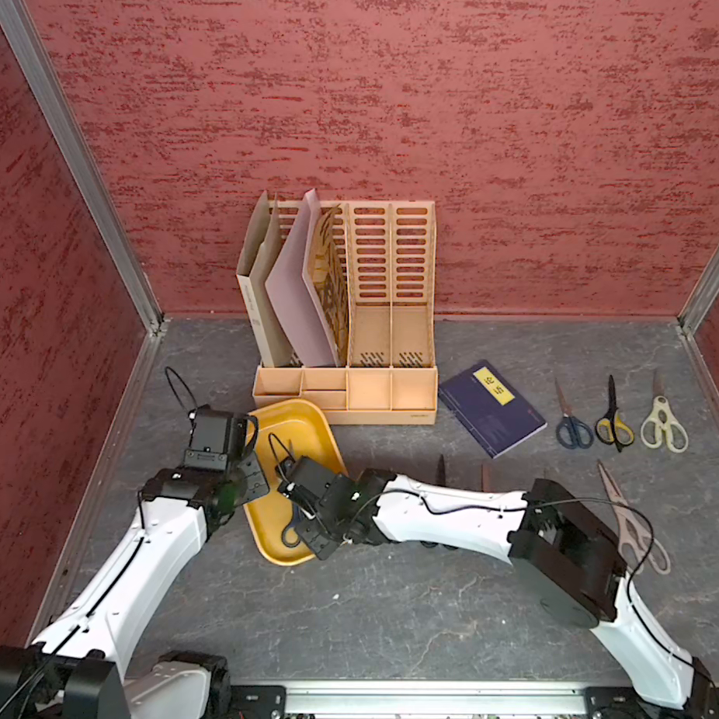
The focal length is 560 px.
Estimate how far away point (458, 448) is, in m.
1.029
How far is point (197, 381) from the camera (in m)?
1.125
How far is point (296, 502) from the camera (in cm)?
72.0
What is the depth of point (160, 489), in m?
0.590
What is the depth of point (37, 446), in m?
0.882
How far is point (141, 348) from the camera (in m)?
1.242
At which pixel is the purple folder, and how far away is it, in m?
(287, 286), 0.957 m
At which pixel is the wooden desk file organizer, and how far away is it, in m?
(387, 373), 1.022 m
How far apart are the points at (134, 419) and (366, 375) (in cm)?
46.1
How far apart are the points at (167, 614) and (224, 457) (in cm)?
35.3
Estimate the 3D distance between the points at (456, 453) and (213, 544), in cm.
44.1
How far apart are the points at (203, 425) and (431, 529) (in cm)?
29.2
